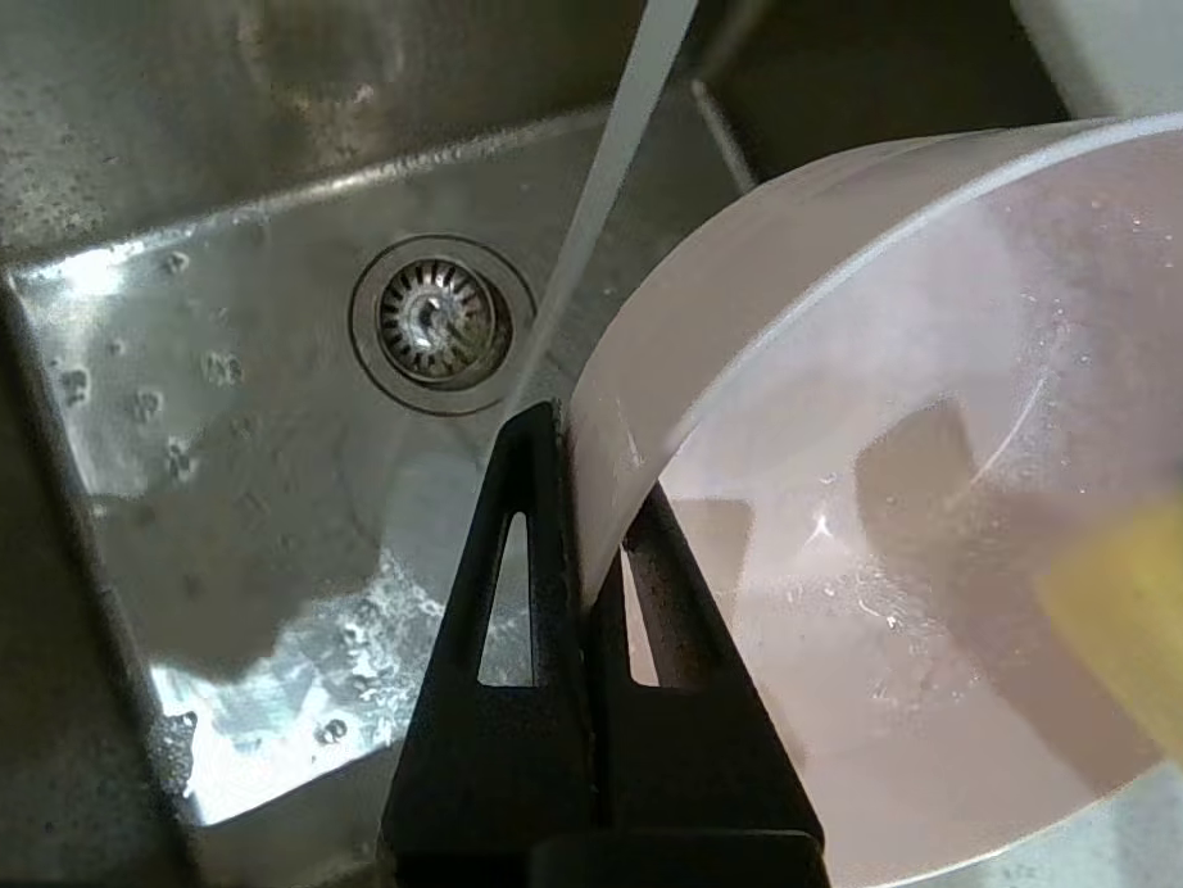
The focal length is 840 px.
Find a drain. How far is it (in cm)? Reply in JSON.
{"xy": [439, 299], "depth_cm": 52.5}
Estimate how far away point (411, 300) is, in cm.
52.2
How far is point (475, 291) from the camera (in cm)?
53.0
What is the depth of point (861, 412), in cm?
16.8
